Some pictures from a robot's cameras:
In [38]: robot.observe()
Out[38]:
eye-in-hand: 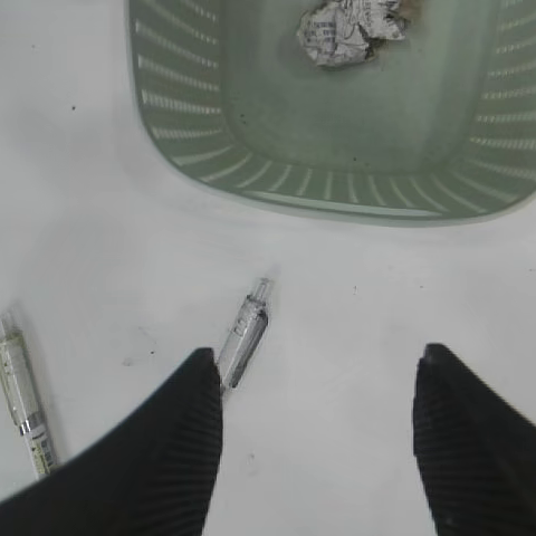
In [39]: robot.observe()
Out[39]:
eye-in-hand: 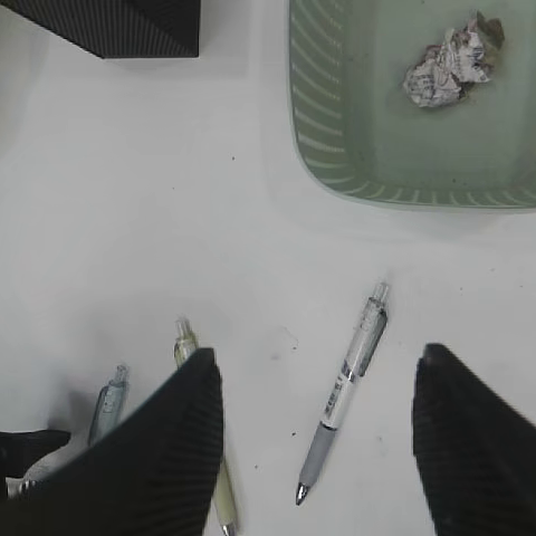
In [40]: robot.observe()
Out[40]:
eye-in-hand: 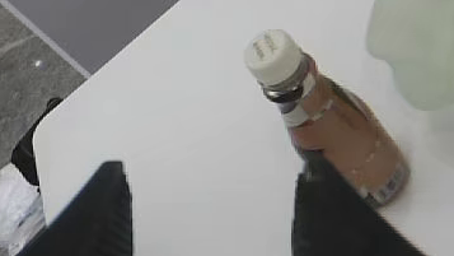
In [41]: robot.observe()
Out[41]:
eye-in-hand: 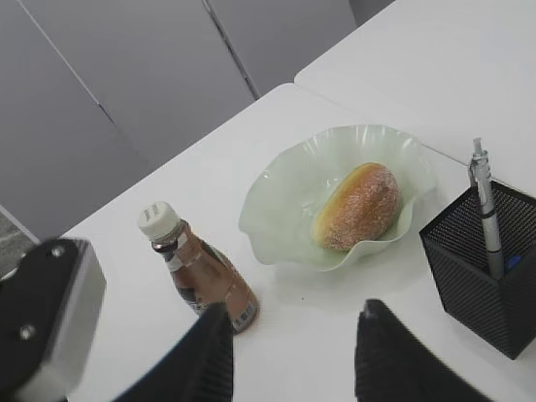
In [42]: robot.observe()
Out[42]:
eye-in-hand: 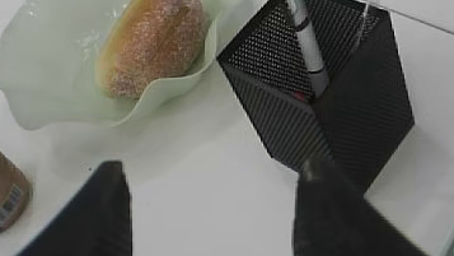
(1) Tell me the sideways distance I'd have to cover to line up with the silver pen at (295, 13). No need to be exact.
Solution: 2 in right.
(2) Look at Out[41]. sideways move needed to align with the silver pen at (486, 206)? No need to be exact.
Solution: 6 in right.
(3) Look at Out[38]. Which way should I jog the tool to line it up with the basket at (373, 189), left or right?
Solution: Right.
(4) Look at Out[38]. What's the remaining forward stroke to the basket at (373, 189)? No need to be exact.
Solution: 5 in.
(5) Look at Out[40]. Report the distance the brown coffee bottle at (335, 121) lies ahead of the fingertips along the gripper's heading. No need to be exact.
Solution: 9 in.
